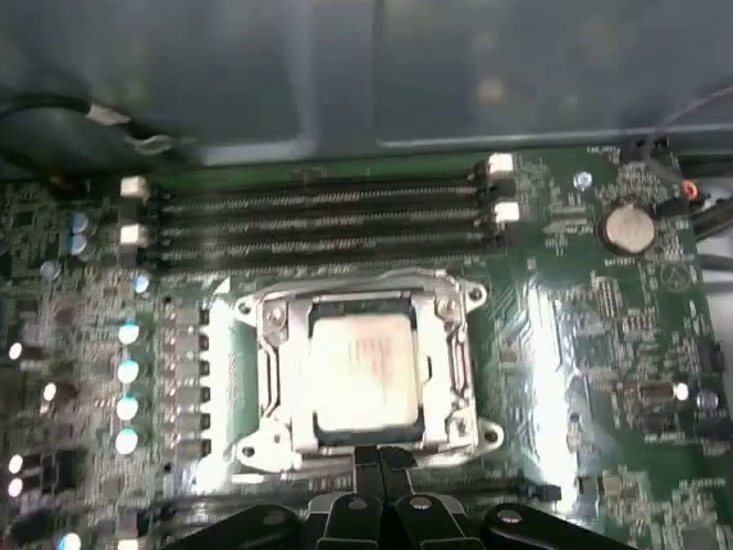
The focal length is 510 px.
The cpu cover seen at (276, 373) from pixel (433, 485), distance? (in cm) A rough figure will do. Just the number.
7
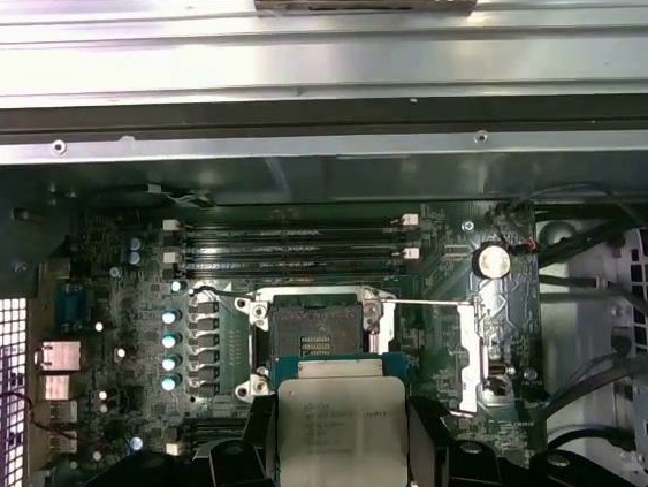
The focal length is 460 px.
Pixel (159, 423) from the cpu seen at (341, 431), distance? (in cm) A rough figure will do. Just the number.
18
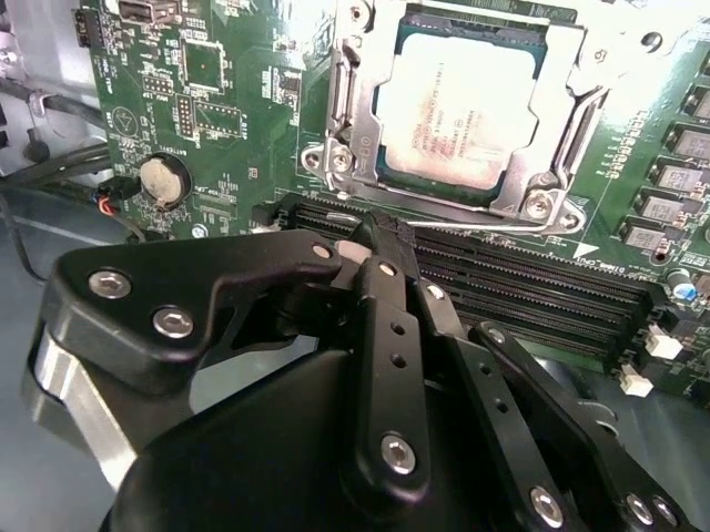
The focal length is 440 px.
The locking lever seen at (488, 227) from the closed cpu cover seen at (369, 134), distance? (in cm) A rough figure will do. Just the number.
5
